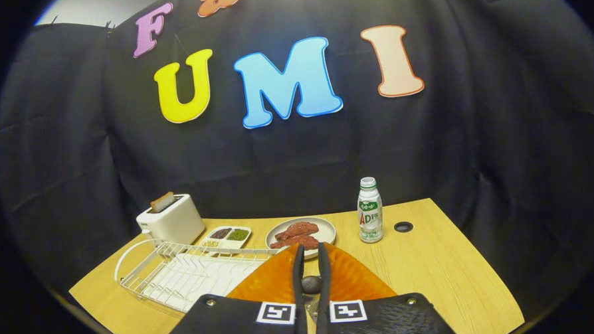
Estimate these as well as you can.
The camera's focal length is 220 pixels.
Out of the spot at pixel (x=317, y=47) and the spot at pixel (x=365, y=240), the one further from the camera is the spot at pixel (x=317, y=47).
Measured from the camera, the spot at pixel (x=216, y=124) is 752 mm away.
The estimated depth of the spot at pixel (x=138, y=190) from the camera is 885 mm.
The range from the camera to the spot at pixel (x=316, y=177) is 742 mm.
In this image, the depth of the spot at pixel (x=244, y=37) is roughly 649 mm.
